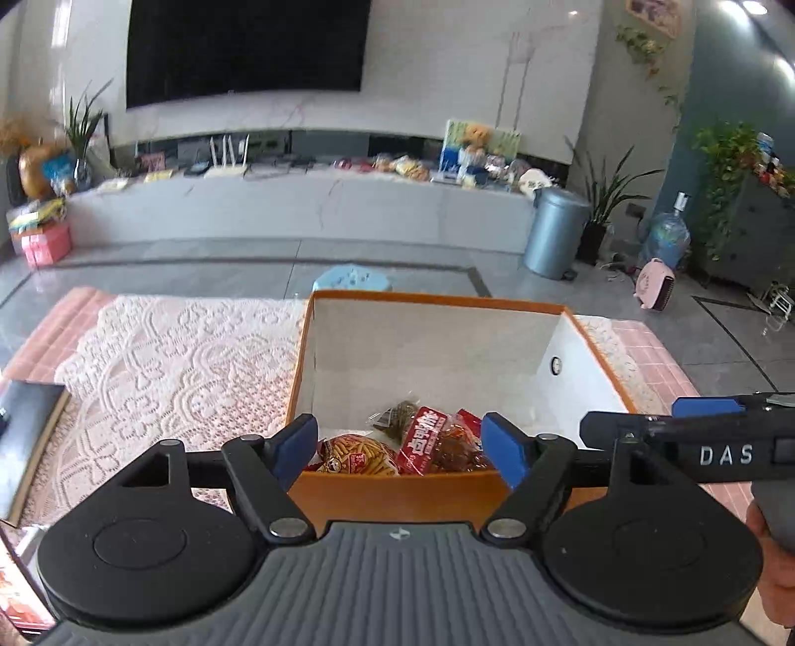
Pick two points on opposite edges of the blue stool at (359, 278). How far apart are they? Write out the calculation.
Physical size ~ 21.0 cm
Edges: (318, 278), (386, 278)
Size in pixels = 386 - 318 = 68 px
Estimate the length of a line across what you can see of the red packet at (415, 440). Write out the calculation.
Physical size ~ 2.6 cm
Edges: (405, 436), (433, 447)
Size in pixels = sqrt((433 - 405)**2 + (447 - 436)**2) = 30 px
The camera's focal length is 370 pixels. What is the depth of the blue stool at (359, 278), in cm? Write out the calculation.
Depth = focal length * physical size / size in pixels = 370 * 21.0 / 68 = 114.3 cm
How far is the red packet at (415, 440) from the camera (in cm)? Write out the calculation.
Depth = focal length * physical size / size in pixels = 370 * 2.6 / 30 = 32.1 cm
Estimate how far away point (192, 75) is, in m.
1.195
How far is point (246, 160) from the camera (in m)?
1.553
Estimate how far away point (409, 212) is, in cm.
161.9
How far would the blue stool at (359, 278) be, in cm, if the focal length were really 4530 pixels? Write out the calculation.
Depth = focal length * physical size / size in pixels = 4530 * 21.0 / 68 = 1399.0 cm
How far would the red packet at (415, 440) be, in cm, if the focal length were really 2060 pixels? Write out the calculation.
Depth = focal length * physical size / size in pixels = 2060 * 2.6 / 30 = 178.5 cm
